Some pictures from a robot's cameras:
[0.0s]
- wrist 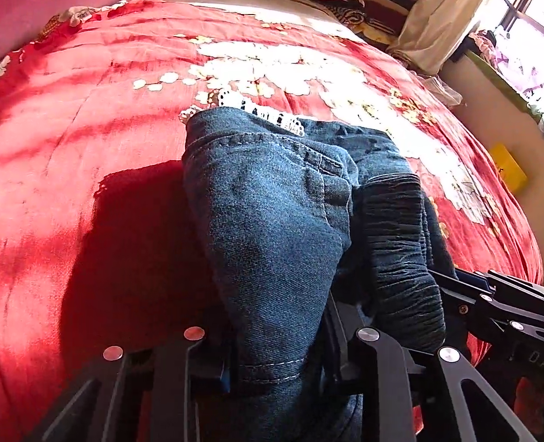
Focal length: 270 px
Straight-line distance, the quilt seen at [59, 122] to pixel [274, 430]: 26.9 centimeters.
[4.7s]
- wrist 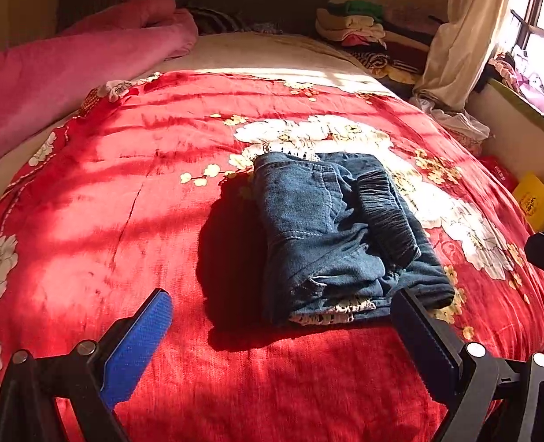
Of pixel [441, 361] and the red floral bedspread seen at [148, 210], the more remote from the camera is the red floral bedspread seen at [148, 210].
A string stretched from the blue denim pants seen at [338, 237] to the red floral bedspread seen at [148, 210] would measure 19.2 centimeters.
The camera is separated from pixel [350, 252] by 19.7 centimeters.
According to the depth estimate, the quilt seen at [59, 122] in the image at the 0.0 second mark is 17.6 centimeters from the camera.
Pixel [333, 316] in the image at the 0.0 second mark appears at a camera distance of 8.9 centimeters.
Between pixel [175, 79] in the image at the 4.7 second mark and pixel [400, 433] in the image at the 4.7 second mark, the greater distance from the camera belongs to pixel [175, 79] in the image at the 4.7 second mark.
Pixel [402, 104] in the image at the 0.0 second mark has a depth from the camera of 40.0 centimeters.
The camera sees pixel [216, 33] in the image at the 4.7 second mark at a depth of 128.3 centimeters.
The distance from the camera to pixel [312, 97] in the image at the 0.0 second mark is 30.2 centimeters.
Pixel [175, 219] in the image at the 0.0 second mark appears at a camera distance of 15.9 centimeters.
